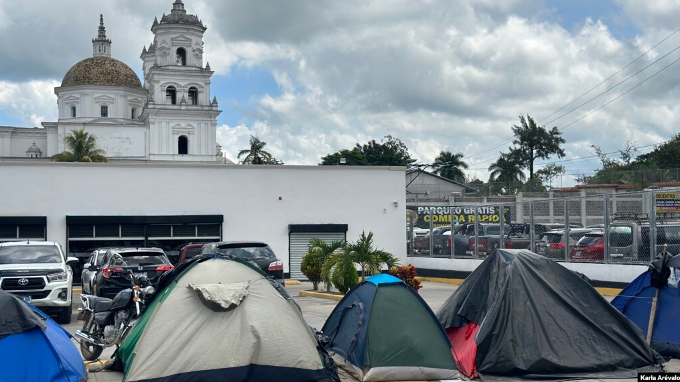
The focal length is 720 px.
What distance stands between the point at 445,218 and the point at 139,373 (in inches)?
823

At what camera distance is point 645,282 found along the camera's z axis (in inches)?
452

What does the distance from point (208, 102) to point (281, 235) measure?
51016 millimetres

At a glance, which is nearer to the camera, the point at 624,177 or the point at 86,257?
the point at 86,257

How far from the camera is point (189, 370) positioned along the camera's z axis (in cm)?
882

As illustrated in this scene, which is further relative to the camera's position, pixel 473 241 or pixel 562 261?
pixel 473 241

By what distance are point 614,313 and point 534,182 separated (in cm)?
4664

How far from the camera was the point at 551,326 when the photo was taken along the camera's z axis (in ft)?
32.1

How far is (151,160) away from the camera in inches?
2906

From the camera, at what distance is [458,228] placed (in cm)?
2716

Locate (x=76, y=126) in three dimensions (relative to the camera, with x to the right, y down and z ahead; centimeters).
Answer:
(-2917, -707, 7931)

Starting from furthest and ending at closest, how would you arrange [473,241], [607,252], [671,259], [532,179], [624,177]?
1. [532,179]
2. [624,177]
3. [473,241]
4. [607,252]
5. [671,259]

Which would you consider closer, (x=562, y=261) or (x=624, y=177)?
(x=562, y=261)

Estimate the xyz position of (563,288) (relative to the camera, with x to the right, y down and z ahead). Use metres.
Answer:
(3.16, 1.38, 10.15)

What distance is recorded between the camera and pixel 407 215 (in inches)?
1421

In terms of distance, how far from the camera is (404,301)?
10.1 m

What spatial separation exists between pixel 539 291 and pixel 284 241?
18.7 m

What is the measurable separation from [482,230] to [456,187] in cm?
4650

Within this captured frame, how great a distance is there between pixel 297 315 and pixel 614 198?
1398 cm

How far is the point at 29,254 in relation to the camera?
16204 millimetres

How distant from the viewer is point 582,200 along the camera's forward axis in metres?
23.3

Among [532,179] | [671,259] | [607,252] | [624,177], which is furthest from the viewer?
[532,179]

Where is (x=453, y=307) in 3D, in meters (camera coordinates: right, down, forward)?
(1.67, 1.71, 10.56)
